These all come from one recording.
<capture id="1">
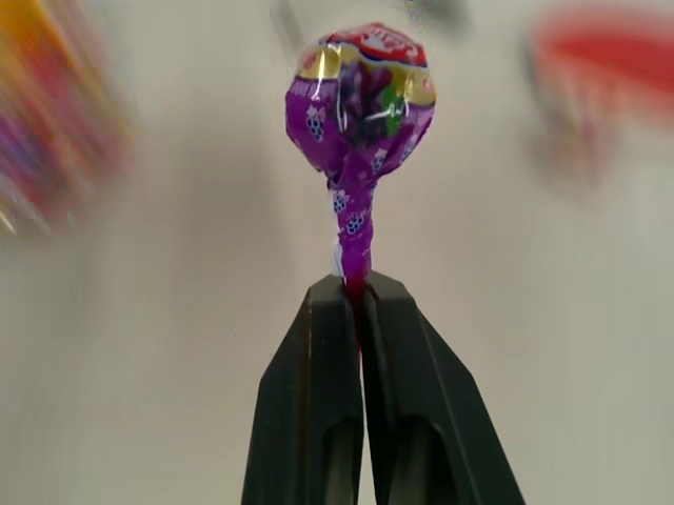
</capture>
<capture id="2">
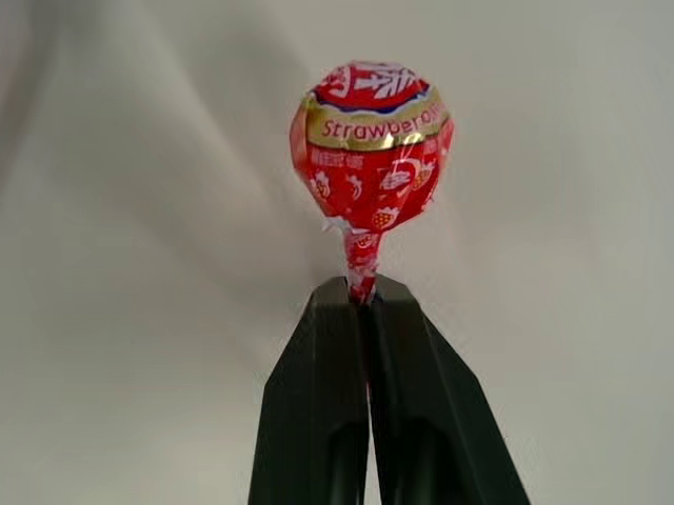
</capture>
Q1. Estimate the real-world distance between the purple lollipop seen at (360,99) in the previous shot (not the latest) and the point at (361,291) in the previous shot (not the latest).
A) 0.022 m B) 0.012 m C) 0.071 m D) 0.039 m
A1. D

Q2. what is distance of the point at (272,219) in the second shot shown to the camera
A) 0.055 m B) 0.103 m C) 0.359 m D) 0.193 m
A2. B

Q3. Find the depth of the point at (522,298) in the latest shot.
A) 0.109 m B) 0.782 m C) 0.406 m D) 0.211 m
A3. A

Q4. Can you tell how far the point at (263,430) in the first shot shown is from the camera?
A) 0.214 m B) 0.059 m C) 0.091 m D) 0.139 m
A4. B

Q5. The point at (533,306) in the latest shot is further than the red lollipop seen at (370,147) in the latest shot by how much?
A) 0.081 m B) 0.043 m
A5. B

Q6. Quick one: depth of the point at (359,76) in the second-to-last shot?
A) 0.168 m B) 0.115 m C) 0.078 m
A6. C

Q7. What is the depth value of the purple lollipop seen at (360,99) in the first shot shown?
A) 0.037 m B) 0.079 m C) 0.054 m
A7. B

